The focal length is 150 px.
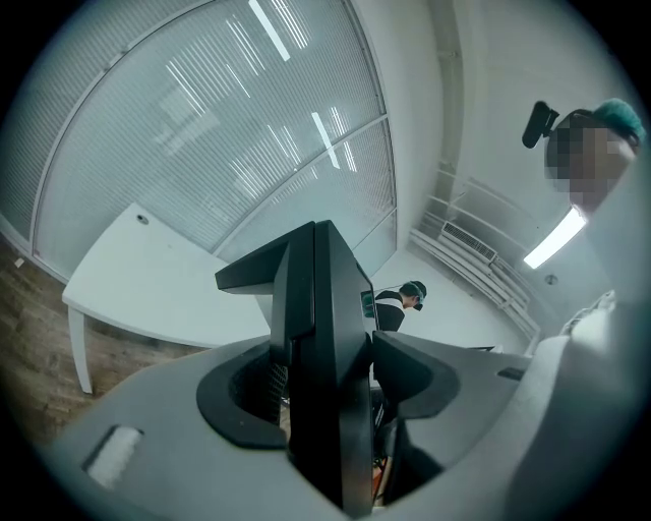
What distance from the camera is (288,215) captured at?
1.058 meters

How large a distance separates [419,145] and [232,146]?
6.344ft

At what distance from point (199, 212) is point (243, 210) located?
254mm

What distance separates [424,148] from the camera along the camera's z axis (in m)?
1.490

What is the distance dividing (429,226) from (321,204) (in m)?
2.691

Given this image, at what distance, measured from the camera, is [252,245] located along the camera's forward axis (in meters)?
1.020

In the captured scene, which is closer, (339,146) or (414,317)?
(339,146)

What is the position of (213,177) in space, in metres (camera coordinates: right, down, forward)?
(-0.587, -0.427, 0.629)

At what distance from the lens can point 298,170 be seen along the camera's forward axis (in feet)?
2.899

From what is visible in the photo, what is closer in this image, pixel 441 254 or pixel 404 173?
pixel 404 173

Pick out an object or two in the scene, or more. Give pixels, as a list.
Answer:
- telephone [327,336]

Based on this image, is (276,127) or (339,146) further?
(339,146)

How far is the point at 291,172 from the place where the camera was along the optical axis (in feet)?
2.888

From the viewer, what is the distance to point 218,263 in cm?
81.9

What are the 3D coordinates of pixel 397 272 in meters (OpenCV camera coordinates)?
(1.321, 0.227, 2.732)

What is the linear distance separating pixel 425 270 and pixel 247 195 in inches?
120.58

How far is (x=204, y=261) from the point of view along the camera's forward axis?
0.713 metres

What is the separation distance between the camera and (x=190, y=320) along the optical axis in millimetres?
397
